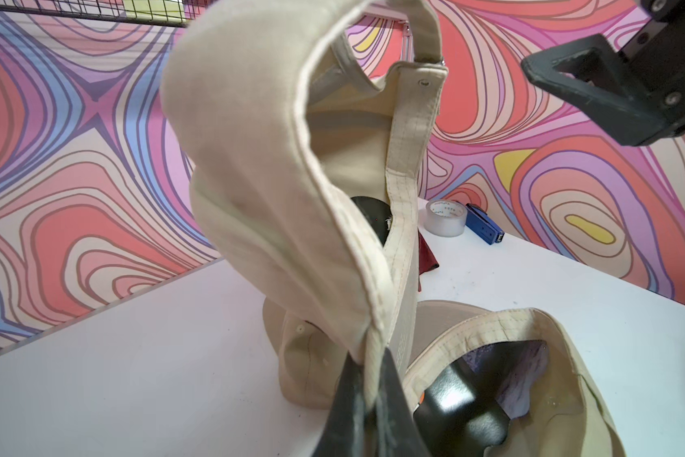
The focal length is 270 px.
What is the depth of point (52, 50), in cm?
35.3
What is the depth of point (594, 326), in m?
0.428
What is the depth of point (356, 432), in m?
0.062
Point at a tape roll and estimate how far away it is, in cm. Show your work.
Pixel: (446, 213)
Endpoints: (426, 216), (466, 220)
Size in the image = sqrt((466 - 426)^2 + (220 - 216)^2) = 40 px
Actual size: about 9.0 cm
Depth = focal length * actual size / size in the image = 270 * 9.0 / 40 = 60.8 cm
